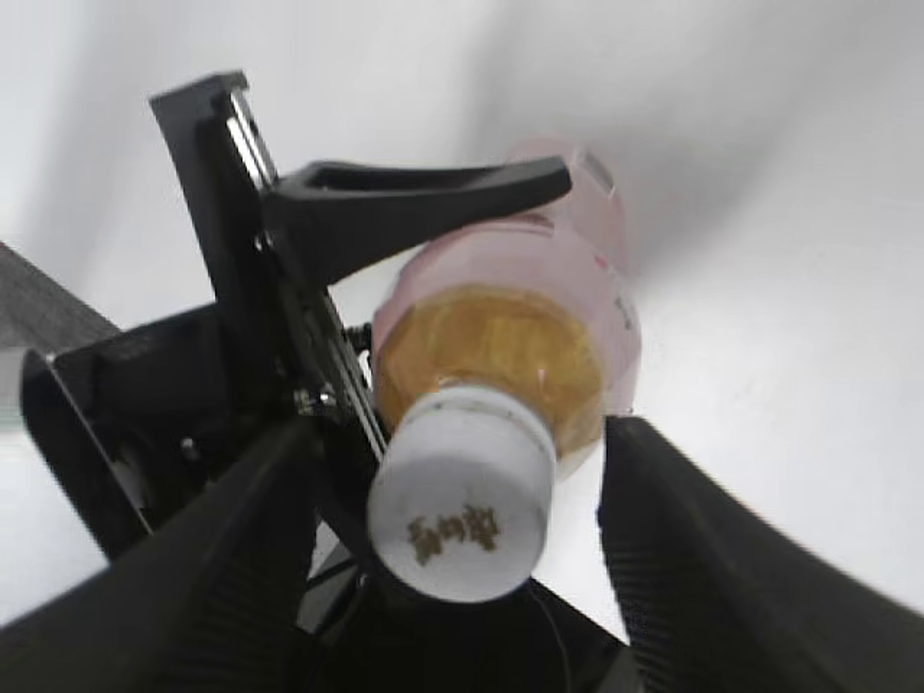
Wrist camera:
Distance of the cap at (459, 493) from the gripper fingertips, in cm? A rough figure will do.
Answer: 2 centimeters
